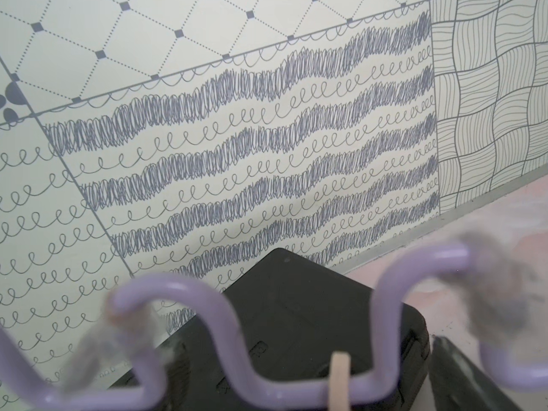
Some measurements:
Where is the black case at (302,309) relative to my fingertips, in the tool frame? 0.6cm left, 10.8cm down, 11.7cm forward
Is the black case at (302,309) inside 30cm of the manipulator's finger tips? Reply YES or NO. YES
